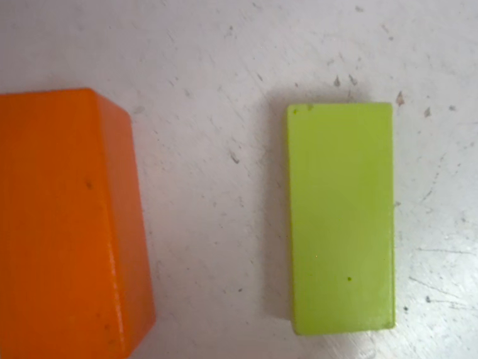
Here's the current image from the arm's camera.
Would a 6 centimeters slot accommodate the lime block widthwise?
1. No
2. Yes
2.
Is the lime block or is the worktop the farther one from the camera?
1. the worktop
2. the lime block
1.
